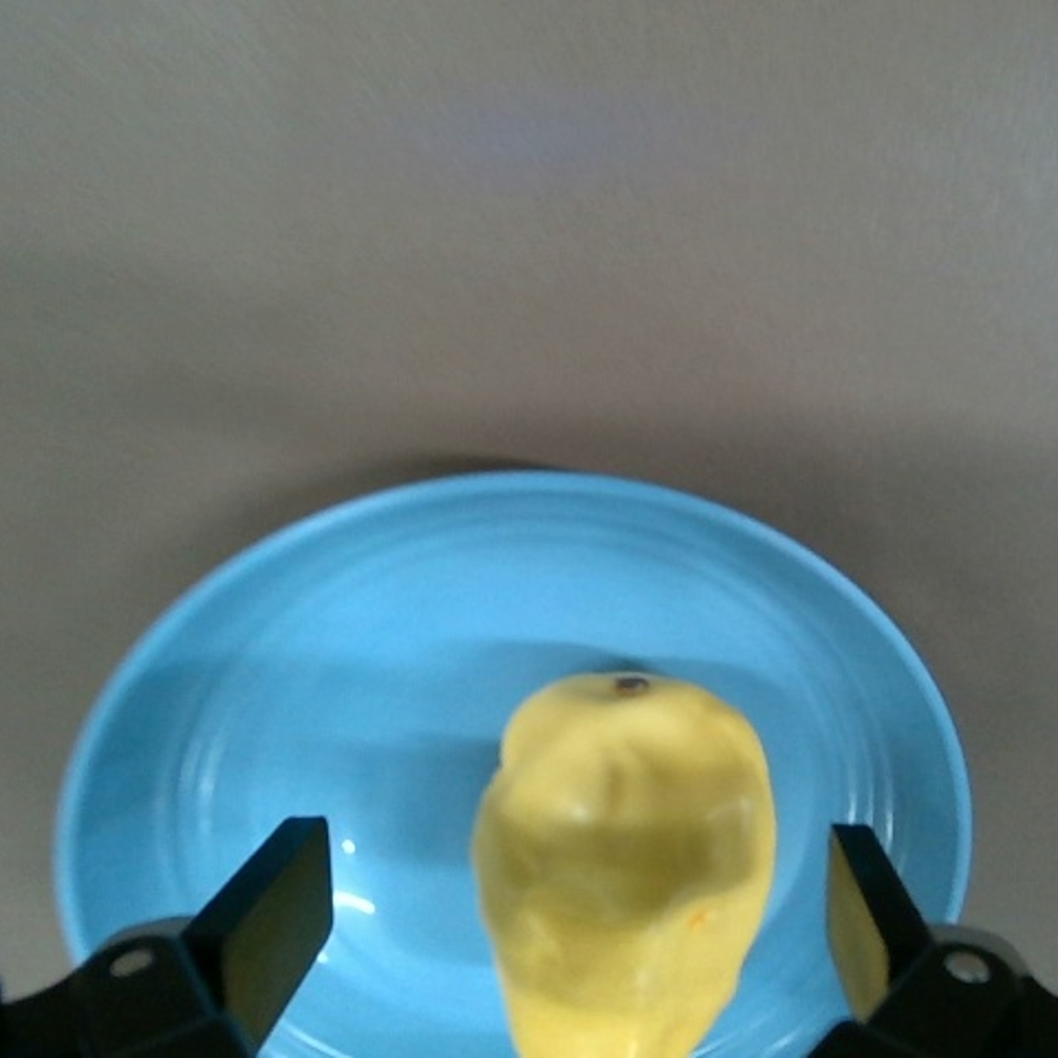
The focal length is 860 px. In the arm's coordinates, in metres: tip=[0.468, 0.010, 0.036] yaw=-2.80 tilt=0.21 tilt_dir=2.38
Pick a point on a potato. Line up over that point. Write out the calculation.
Potato: pixel (627, 849)
Where the gripper would land: (586, 842)
Offset right in the image ≈ 0.007 m
Offset up in the image ≈ 0.006 m
Image right, in the arm's axes = (cos(yaw), sin(yaw)) = (cos(-2.80), sin(-2.80)) = (-0.942, -0.335)
Image up, in the arm's axes = (-sin(yaw), cos(yaw)) = (0.335, -0.942)
Move = offset right × image right + offset up × image up = 0.007 × (-0.942, -0.335) + 0.006 × (0.335, -0.942) = (-0.005, -0.008) m
Goal = tip + move = (0.468, 0.010) + (-0.005, -0.008) = (0.463, 0.002) m
Length of the move = √((-0.005)² + (-0.008)²) = 0.009 m
Already lined up (within 0.02 m)? 0.009 < 0.02, so yes
